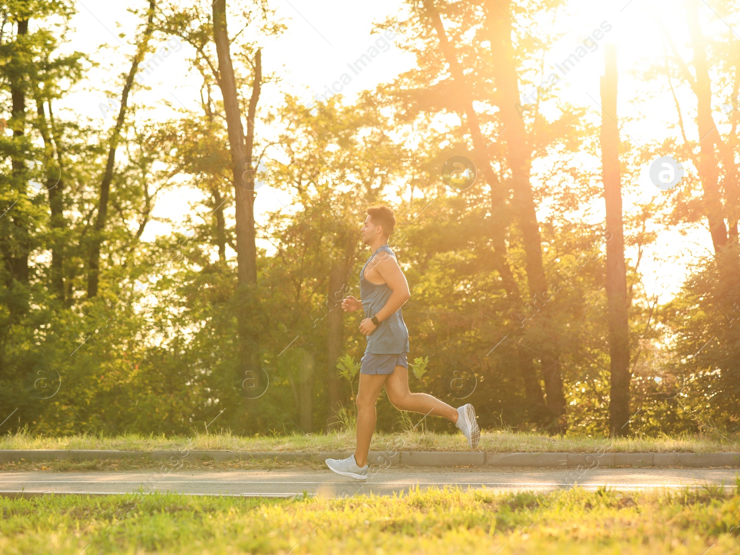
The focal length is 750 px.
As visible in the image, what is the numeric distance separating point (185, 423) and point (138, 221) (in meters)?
10.9

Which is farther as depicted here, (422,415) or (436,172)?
(436,172)

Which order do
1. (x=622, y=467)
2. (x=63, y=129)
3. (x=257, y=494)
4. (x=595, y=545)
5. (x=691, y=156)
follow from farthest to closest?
(x=63, y=129)
(x=691, y=156)
(x=622, y=467)
(x=257, y=494)
(x=595, y=545)

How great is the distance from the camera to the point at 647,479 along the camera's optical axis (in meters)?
6.45

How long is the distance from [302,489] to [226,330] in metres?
13.9

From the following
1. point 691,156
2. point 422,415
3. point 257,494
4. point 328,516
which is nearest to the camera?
point 328,516

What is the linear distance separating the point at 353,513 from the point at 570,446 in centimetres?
461

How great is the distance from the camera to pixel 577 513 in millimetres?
4093

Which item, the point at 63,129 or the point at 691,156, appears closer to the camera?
the point at 691,156

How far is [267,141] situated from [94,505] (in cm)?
1854

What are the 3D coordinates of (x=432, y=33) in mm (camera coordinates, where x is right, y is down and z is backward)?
(1703, -6613, -20460)

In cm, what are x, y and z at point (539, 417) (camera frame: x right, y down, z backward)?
(403, 334, -1802)

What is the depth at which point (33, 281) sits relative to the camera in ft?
80.6

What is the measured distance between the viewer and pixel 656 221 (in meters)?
19.4

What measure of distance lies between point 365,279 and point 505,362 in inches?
472

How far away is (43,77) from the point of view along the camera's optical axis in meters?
21.5

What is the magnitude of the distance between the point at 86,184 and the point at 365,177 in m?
11.6

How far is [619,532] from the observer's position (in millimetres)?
3588

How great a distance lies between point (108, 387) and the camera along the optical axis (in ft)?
67.1

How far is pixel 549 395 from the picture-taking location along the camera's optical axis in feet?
58.1

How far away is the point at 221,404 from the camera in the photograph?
792 inches

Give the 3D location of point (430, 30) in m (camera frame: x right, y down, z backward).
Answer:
(1.64, -6.66, -20.33)

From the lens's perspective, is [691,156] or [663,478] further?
[691,156]
